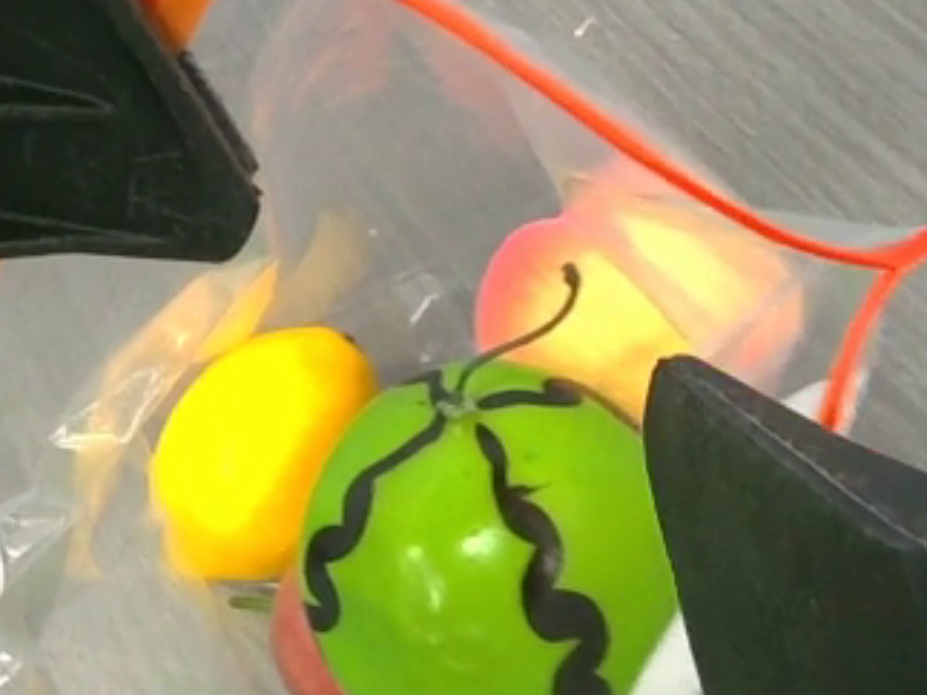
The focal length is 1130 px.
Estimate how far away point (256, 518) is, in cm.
32.4
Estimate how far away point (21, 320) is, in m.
0.459
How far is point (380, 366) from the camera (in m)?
0.400
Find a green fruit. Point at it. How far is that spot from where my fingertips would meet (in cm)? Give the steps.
Where the fingertips would meet: at (312, 378), depth: about 14.9 cm
Green fruit: at (489, 587), depth: about 20.5 cm
Forward = object depth - fingertip depth = 20.5 - 14.9 = 5.6 cm
Right of the fingertips: about 3.1 cm
Down from the fingertips: about 4.5 cm
Straight-line distance = sqrt(forward^2 + right^2 + down^2) = sqrt(5.6^2 + 3.1^2 + 4.5^2) = 7.8 cm
